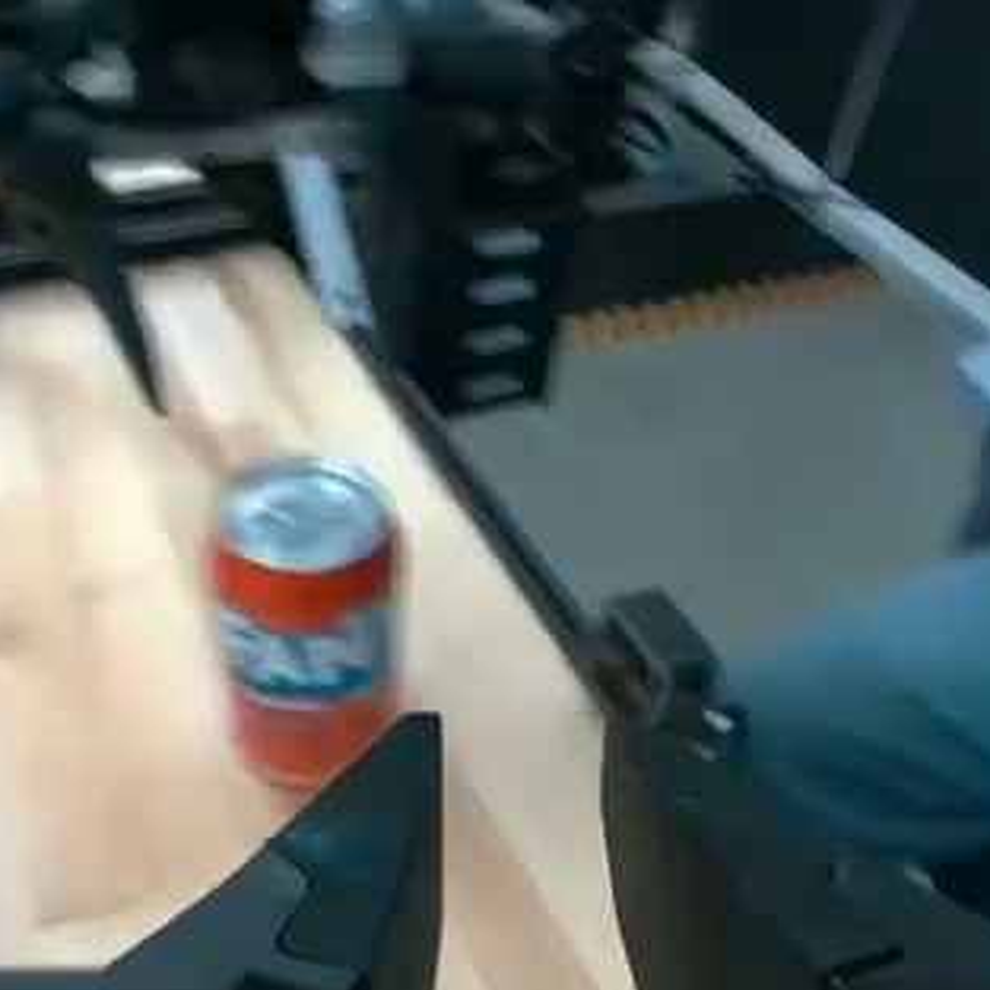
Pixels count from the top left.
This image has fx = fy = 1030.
(1) Edge to edge, how wide is the can in millimetres?
Solution: Around 57 millimeters, I'd say.
